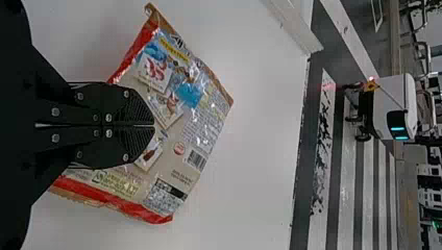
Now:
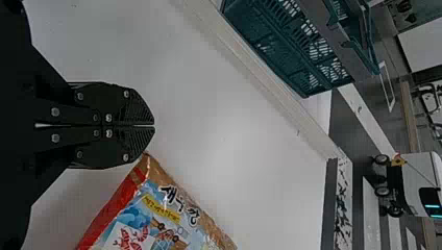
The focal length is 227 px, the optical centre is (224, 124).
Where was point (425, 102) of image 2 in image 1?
[413, 19]
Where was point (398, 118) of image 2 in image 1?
[384, 39]
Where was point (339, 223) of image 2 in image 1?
[321, 137]
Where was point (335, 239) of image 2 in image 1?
[317, 149]
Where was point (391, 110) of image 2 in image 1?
[377, 31]
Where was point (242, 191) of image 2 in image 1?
[233, 67]
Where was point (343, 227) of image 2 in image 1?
[324, 140]
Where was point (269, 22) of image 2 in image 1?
out of view
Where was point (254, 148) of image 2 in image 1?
[242, 33]
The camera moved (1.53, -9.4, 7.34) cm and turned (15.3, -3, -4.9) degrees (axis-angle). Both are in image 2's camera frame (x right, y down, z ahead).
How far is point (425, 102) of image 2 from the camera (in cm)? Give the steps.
Same point in image 1: (413, 19)
Lens distortion: small
Corrected for the turn = (413, 19) rotated by (-15.3, 3, 4.9) degrees = (424, 99)
Disparity in y = 99 − 102 = -3 px, too small to triangulate
Depth by eye ≈ 713.0 cm
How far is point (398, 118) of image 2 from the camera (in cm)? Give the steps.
Same point in image 1: (384, 39)
Lens distortion: small
Corrected for the turn = (384, 39) rotated by (-15.3, 3, 4.9) degrees = (397, 115)
Disparity in y = 115 − 118 = -3 px, too small to triangulate
Depth by eye ≈ 548.9 cm
